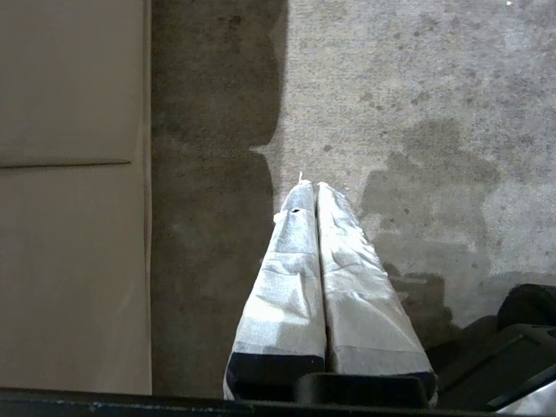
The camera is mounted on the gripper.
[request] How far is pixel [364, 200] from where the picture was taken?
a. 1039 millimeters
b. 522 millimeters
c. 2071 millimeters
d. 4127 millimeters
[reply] b
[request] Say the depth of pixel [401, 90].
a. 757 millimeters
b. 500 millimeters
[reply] b
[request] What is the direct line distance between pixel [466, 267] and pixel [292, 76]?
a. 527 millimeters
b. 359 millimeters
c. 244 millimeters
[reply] b
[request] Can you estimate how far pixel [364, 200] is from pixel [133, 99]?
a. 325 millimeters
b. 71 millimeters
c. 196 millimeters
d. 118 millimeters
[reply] a
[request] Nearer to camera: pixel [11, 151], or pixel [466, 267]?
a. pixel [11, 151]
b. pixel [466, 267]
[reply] a
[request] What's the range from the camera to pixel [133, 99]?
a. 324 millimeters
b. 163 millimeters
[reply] a
